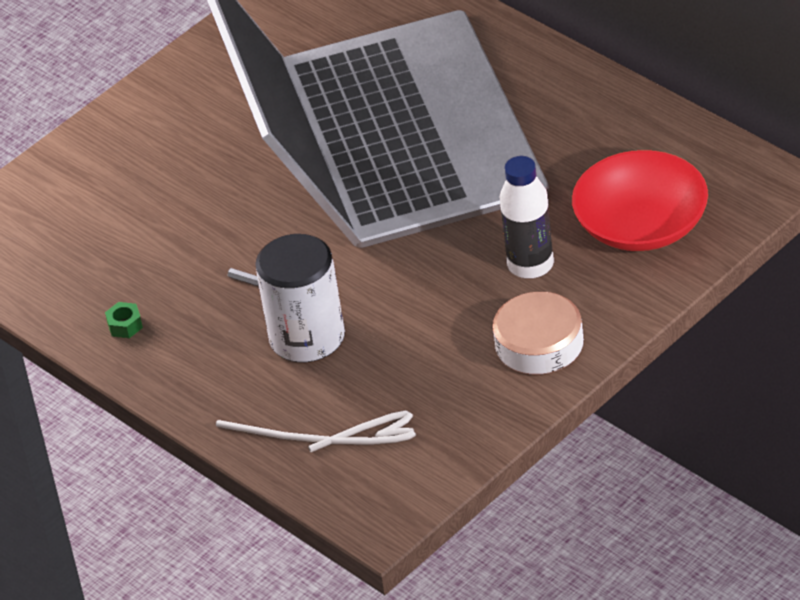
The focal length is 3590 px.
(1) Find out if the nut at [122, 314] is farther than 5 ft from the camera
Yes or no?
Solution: Yes.
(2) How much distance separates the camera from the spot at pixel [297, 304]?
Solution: About 11.2 ft.
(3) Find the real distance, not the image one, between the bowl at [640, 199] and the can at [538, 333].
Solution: About 0.8 ft.
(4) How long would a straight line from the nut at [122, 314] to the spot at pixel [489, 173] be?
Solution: About 1.3 ft.
